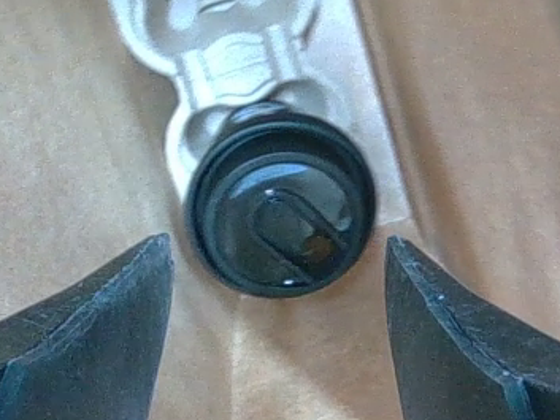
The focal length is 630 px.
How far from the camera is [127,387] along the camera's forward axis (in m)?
0.115

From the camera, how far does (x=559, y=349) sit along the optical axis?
0.274ft

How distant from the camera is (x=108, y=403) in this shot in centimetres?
10.5

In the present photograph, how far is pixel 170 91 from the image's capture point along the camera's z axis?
0.375 meters

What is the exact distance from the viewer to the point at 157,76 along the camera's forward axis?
371 millimetres

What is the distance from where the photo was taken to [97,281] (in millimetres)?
115

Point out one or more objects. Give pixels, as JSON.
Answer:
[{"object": "takeout coffee", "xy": [281, 200]}]

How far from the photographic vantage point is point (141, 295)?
0.405 feet

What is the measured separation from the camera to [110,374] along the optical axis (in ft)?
0.346
